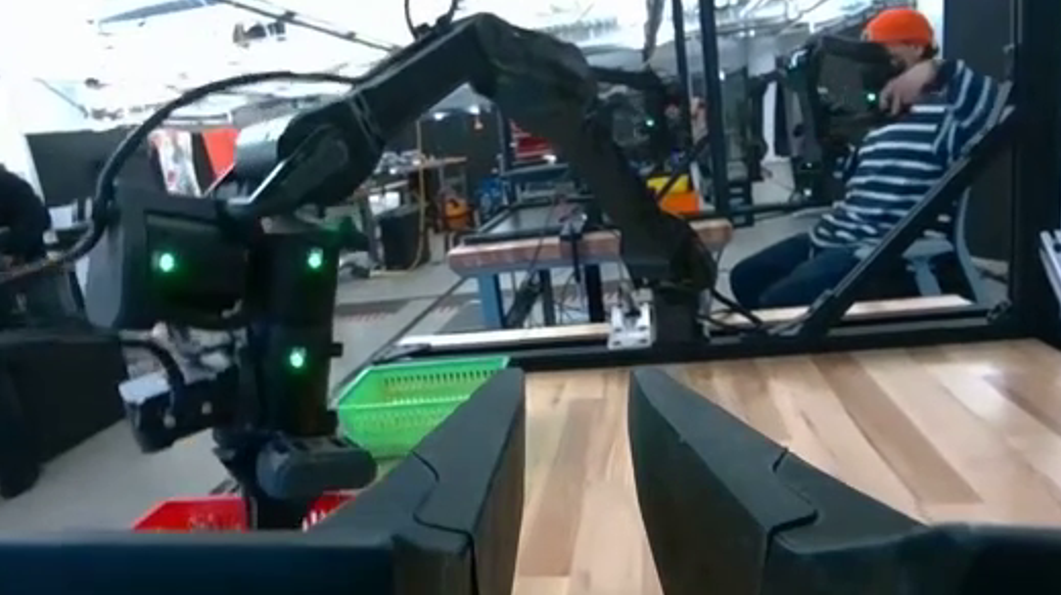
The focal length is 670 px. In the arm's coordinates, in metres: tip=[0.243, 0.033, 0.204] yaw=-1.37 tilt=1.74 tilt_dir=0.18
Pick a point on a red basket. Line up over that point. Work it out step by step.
Red basket: at (189, 514)
Where the gripper would land: below the image
Offset right in the image ≈ -0.265 m
Offset up in the image ≈ 0.305 m
Image right, in the arm's axes = (cos(yaw), sin(yaw)) = (cos(-1.37), sin(-1.37)) = (0.199, -0.980)
Image up, in the arm's axes = (-sin(yaw), cos(yaw)) = (0.980, 0.199)
Move = offset right × image right + offset up × image up = -0.265 × (0.199, -0.980) + 0.305 × (0.980, 0.199) = (0.246, 0.320) m
Goal = tip + move = (0.243, 0.033) + (0.246, 0.320) = (0.489, 0.353) m
Distance to move = √(0.246² + 0.320²) = 0.404 m
Lined up already (within 0.02 m)? 0.404 ≥ 0.02, so no
